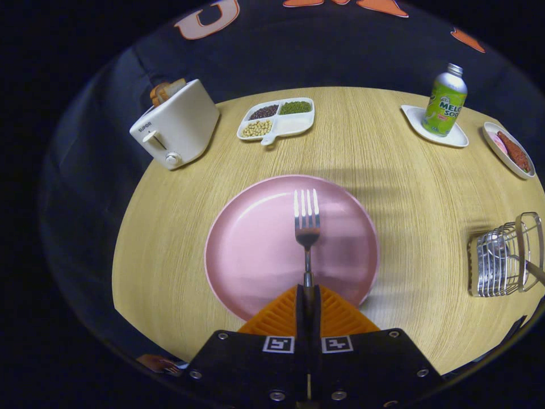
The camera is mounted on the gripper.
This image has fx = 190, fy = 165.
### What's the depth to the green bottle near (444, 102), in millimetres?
158 millimetres

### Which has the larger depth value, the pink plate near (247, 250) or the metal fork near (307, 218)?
the pink plate

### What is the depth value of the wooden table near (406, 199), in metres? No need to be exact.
0.20 metres

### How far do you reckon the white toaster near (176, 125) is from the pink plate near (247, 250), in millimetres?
290 millimetres

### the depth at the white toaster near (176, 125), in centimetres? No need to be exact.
29 centimetres

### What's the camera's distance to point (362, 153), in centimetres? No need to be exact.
27 centimetres

